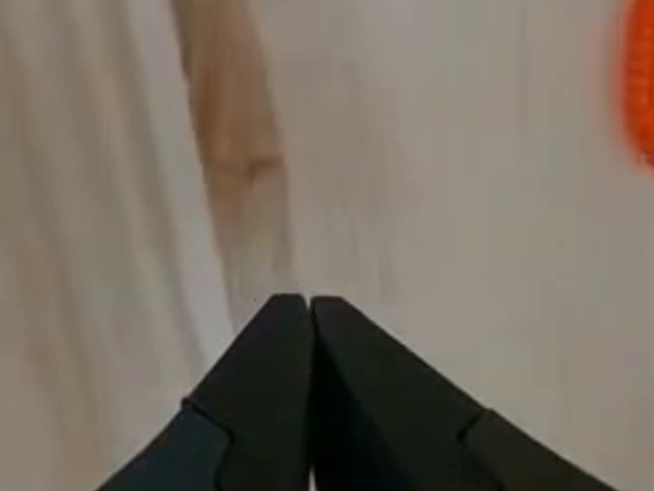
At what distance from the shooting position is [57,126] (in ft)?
0.498

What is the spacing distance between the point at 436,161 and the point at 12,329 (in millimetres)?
87

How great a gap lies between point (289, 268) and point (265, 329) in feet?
0.237

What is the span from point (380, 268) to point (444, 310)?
0.016 meters

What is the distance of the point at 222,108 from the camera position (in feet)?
0.512

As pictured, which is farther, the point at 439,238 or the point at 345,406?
the point at 439,238

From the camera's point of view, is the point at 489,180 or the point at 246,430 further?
the point at 489,180

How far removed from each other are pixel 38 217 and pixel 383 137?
6.6 cm

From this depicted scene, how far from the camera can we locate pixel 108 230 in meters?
0.159

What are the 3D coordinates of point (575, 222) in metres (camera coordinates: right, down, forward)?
(0.048, -0.005, 0.175)

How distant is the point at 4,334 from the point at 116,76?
0.177 feet

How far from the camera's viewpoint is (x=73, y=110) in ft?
0.498

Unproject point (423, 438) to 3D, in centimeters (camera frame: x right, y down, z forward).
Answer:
(0.7, 1.5, 7.2)

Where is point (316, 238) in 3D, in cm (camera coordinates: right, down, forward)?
(-0.2, -0.1, 16.6)

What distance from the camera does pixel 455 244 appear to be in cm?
17.2

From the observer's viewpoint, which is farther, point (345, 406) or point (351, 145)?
point (351, 145)

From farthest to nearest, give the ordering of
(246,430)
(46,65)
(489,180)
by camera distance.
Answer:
(489,180) > (46,65) > (246,430)

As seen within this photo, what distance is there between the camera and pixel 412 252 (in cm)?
17.0

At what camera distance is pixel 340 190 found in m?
0.165

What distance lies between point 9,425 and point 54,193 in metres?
0.047

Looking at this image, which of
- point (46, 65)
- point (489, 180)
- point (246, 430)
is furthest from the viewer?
point (489, 180)

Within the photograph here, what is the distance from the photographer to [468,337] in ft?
0.582

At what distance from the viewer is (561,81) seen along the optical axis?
167 mm
